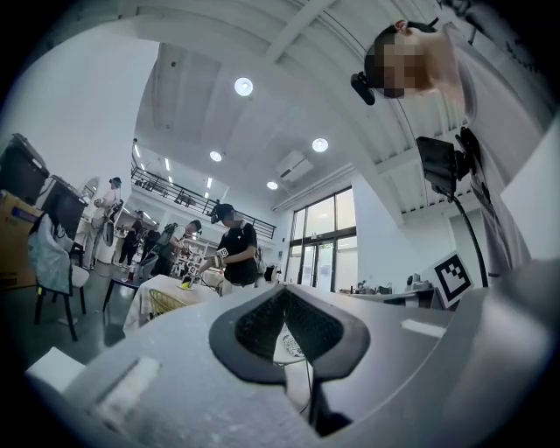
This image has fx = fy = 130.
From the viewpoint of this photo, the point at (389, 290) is 191.5 cm away.
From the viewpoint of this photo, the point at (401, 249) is 245.8 cm away.
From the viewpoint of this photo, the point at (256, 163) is 558.6 cm away.
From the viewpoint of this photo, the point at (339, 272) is 391.7 cm away.
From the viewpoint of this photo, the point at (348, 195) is 467.3 cm away.
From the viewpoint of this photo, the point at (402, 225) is 260.2 cm away.
